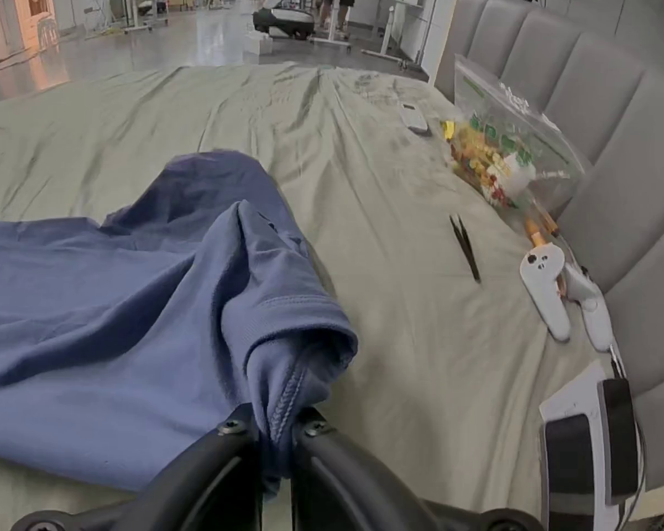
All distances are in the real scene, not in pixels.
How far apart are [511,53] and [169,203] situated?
0.733 metres

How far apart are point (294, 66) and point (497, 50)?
1.822 ft

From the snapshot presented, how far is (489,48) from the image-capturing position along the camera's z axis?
0.581 metres

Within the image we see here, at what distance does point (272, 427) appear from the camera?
0.089 meters

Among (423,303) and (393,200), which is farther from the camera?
(393,200)

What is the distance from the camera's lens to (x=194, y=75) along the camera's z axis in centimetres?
67.2

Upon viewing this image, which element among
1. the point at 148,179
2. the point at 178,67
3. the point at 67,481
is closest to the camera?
the point at 67,481

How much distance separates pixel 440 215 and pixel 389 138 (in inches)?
8.18

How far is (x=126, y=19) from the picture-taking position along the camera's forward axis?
366.1cm

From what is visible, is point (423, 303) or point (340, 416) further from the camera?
point (423, 303)

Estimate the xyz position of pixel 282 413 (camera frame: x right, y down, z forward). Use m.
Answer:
(-0.015, 0.047, 0.092)

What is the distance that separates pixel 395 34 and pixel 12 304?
4585mm

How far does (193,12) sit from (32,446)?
6781 mm

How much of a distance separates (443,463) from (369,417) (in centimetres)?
8.0

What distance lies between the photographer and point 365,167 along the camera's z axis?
0.470m

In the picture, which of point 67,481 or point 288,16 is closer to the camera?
point 67,481

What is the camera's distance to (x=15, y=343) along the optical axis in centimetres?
17.1

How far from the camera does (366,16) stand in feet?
12.784

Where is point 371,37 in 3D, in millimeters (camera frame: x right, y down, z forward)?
(700, -3265, 3776)

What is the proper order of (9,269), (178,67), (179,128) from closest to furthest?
(9,269) → (179,128) → (178,67)

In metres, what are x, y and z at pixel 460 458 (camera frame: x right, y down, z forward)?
(0.119, 0.165, 0.230)

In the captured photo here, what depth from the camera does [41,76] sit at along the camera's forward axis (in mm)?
2135

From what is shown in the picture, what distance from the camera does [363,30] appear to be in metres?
3.898
